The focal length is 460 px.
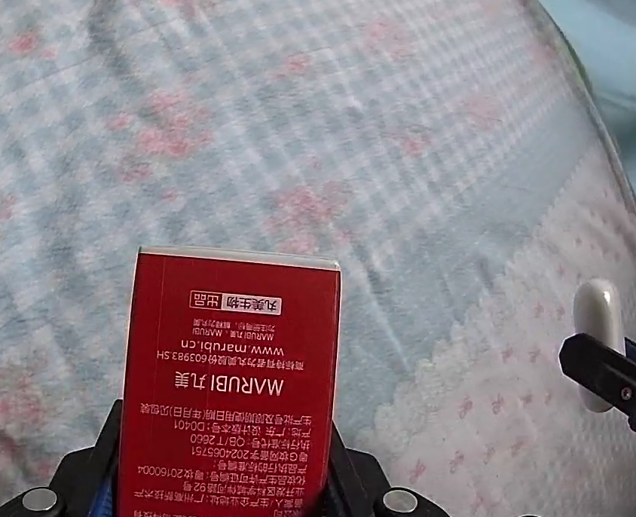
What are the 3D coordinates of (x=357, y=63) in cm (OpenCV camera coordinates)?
(3.2, -13.5, 30.6)

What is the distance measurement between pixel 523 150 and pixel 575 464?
0.999 ft

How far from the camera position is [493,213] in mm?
357

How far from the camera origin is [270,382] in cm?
8.1

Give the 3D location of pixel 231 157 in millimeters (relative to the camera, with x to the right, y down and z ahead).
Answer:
(-45, -55, 244)

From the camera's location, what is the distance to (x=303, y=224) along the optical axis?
261mm

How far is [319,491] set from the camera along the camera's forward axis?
0.081 meters

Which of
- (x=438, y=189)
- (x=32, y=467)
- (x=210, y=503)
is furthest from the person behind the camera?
(x=438, y=189)

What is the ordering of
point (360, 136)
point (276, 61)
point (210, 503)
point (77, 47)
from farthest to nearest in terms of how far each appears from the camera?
point (360, 136), point (276, 61), point (77, 47), point (210, 503)

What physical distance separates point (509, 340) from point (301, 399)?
1.006ft

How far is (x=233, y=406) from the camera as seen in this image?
0.259 ft

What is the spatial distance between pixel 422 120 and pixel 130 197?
0.718 ft

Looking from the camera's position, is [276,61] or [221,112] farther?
[276,61]

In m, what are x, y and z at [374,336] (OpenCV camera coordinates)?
(0.035, 0.046, 0.275)

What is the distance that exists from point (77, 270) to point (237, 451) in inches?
5.93

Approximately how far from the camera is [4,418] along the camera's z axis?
160 millimetres

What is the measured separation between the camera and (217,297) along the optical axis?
8.2cm

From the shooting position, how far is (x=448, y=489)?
28.9cm

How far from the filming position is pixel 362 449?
0.258 m

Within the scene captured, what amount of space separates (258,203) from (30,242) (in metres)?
0.119

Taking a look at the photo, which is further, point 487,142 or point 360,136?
point 487,142

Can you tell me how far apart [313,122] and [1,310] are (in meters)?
0.203

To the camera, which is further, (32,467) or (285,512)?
(32,467)
